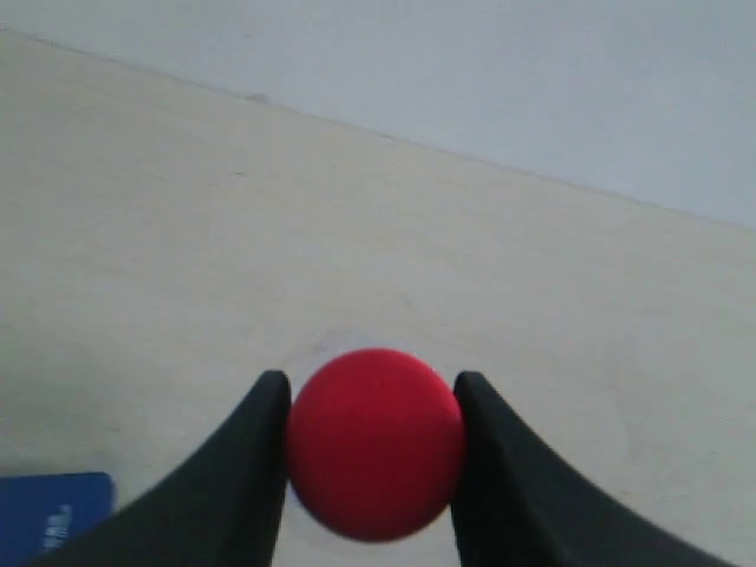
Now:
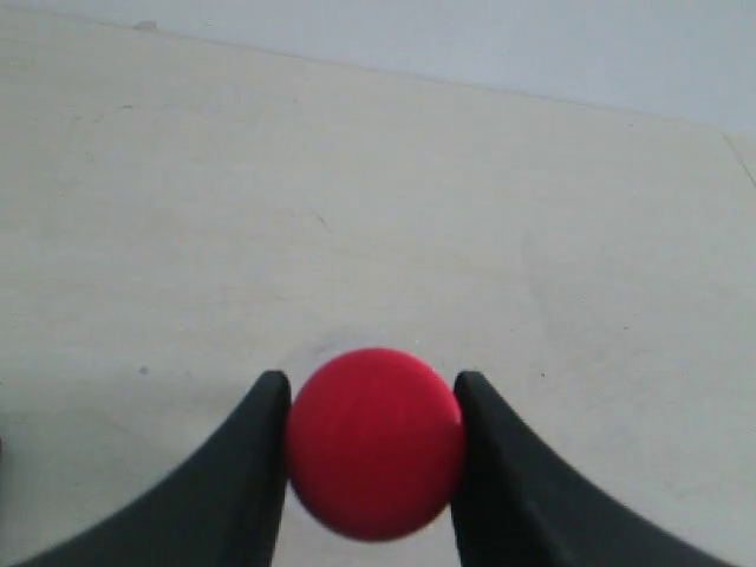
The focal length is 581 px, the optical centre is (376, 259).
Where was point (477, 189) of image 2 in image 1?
[559, 282]
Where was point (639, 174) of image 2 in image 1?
[727, 282]
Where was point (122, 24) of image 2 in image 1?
[241, 94]
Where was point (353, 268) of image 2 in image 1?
[432, 351]
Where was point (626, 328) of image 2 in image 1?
[705, 448]
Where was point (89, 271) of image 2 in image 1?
[193, 327]
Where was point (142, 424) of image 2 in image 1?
hidden
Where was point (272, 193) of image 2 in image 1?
[361, 267]
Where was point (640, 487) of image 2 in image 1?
out of view
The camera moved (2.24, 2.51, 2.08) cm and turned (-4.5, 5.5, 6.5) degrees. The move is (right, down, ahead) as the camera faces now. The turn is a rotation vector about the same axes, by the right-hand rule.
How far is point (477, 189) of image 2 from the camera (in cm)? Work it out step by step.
Same point in image 1: (559, 282)
Lens distortion: small
With the camera's turn undone = (559, 282) rotated by (4.5, -5.5, -6.5) degrees = (498, 219)
Parallax in y = 219 − 189 = 30 px
Pixels from centre = 219 − 259 = -40 px
Depth = (focal length × move down − pixels from centre × move ahead) / parallax = (581 × 2.51 − (-40) × 2.08) / 30 = (1458.31 − (-83.2)) / 30 = 1541.51 / 30 = 51.4 cm
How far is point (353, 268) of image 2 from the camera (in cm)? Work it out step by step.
Same point in image 1: (432, 351)
Lens distortion: small
With the camera's turn undone = (432, 351) rotated by (4.5, -5.5, -6.5) degrees = (383, 301)
Parallax in y = 301 − 268 = 33 px
Pixels from centre = 301 − 259 = 42 px
Depth = (focal length × move down − pixels from centre × move ahead) / parallax = (581 × 2.51 − 42 × 2.08) / 33 = (1458.31 − 87.36) / 33 = 1370.95 / 33 = 41.5 cm
